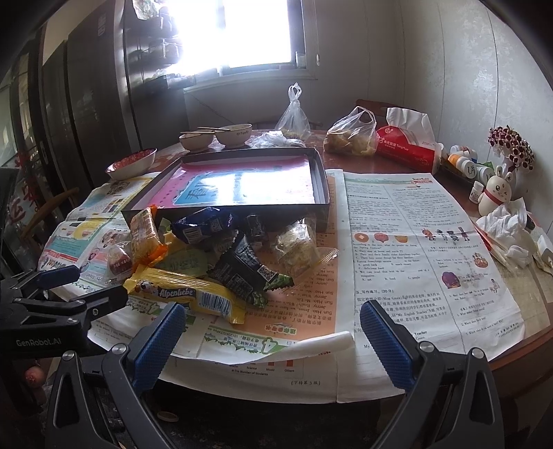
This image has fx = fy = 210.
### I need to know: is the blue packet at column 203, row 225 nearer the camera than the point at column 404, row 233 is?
Yes

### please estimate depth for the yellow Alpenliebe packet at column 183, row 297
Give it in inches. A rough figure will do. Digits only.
6

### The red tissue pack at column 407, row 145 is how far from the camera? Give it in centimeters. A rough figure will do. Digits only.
41

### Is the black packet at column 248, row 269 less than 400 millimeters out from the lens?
Yes

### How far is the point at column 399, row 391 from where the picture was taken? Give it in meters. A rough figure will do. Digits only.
0.11

